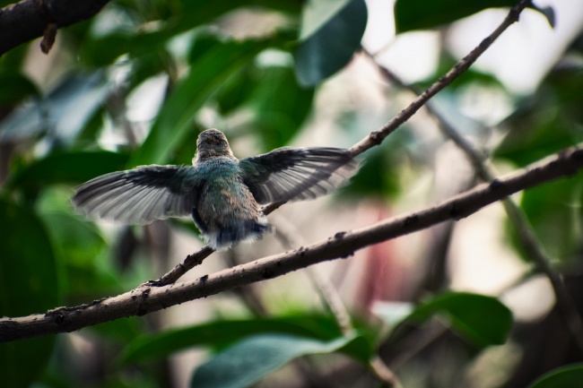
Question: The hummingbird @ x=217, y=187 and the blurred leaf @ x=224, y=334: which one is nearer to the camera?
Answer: the hummingbird

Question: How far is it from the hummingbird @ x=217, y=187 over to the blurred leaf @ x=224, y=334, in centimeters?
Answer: approx. 13.3 cm

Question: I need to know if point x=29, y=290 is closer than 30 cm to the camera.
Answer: no

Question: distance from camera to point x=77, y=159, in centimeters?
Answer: approx. 44.5 cm

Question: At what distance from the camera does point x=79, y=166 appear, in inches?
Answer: approx. 17.6 in

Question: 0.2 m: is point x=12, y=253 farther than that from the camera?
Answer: yes

